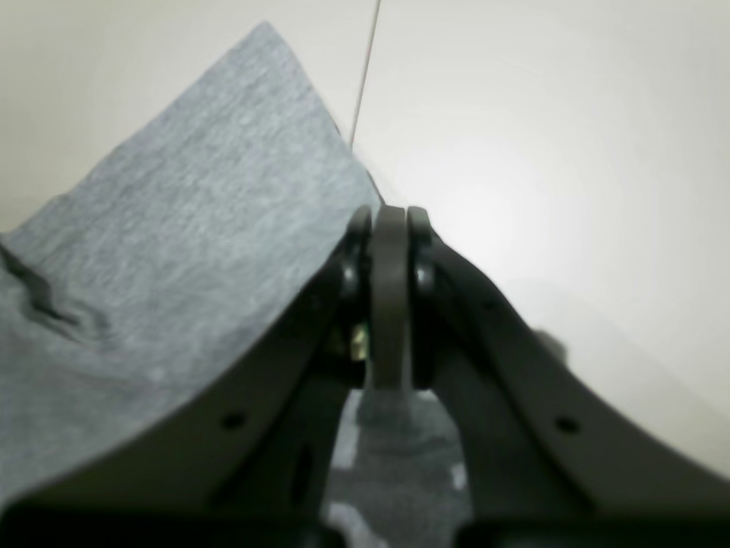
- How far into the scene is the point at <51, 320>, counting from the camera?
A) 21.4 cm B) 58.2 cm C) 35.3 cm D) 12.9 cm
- A
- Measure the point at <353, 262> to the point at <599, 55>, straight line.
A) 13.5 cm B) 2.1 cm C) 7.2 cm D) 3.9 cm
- A
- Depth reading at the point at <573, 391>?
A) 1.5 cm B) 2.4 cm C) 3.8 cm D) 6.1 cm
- D
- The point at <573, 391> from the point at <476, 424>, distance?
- 2.0 cm
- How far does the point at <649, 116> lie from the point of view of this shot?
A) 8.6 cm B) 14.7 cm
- B
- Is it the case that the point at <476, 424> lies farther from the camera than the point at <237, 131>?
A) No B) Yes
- A
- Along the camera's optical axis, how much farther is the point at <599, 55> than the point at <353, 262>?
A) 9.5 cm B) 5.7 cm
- B
